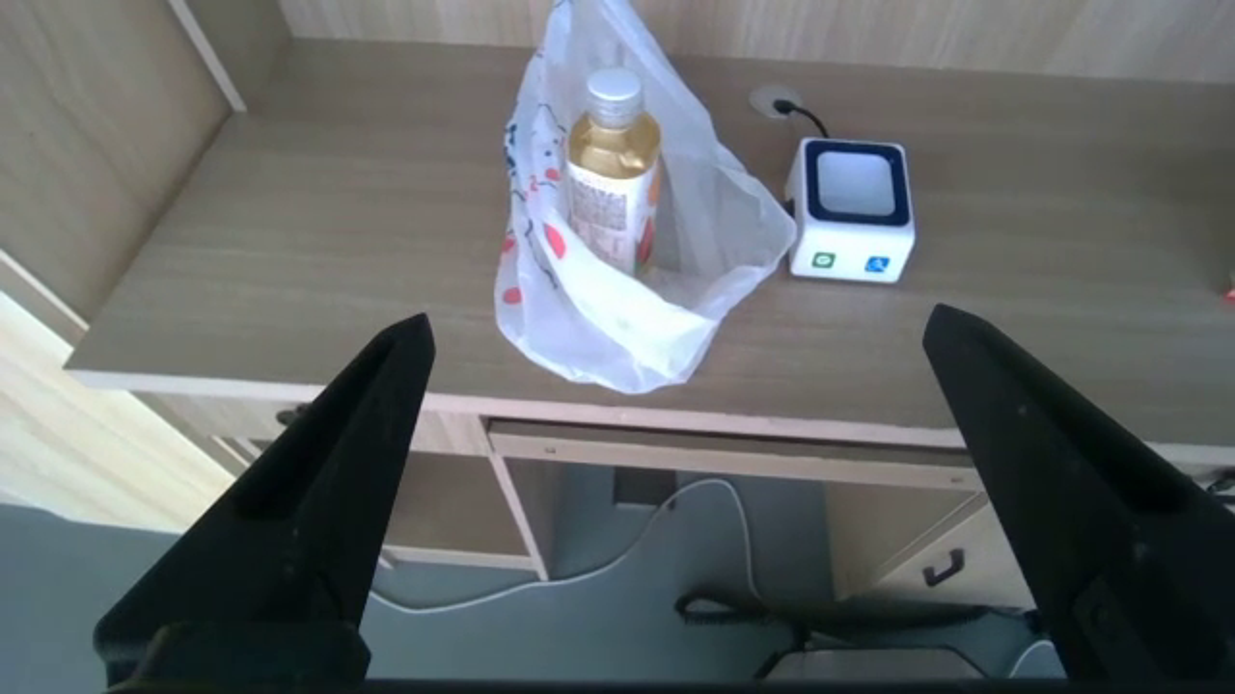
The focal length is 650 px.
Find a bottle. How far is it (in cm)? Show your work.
Pixel: (614, 133)
Edge pixels: (568, 171), (660, 171)
Size in pixels = 660 − 568 = 92 px
True size ≈ 6.4 cm
Distance = focal length × true size / size in pixels = 650 × 6.4 / 92 = 45.2 cm
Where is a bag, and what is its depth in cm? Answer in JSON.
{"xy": [614, 328], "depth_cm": 44.4}
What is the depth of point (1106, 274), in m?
0.55
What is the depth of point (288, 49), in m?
0.73
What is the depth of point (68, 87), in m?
0.51
